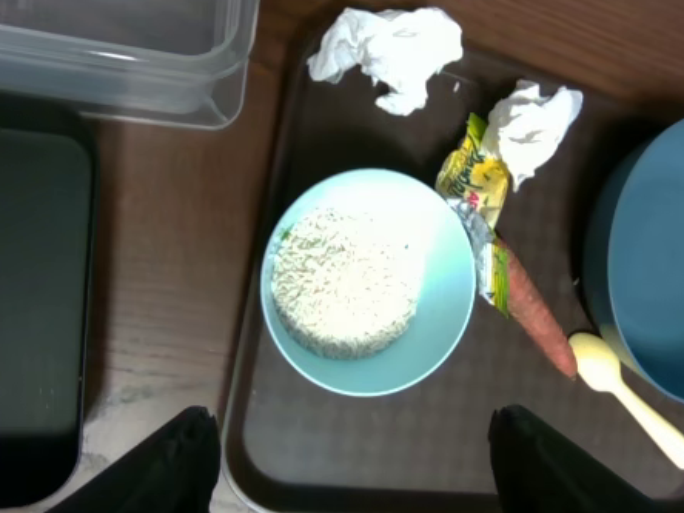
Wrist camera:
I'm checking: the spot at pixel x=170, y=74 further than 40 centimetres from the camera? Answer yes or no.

no

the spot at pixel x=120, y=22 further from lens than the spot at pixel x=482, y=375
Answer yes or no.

no

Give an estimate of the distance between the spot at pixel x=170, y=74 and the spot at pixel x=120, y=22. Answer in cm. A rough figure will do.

about 11 centimetres

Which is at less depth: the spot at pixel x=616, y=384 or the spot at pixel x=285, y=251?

the spot at pixel x=285, y=251

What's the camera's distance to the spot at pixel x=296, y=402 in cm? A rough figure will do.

about 30 centimetres

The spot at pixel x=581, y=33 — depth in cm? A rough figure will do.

about 35 centimetres

